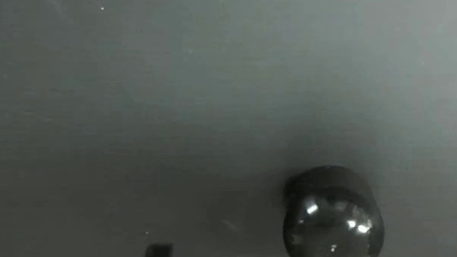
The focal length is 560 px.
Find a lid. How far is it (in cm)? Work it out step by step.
Location: (332, 236)
Edge pixels: (284, 222), (383, 222)
Span in pixels = 383 − 284 = 99 px
Real span ≈ 4.8 cm
Distance from the camera = focal length × real span / span in pixels = 560 × 4.8 / 99 = 27.2 cm
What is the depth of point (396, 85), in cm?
29.1
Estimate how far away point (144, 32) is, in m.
0.298
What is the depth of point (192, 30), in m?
0.295
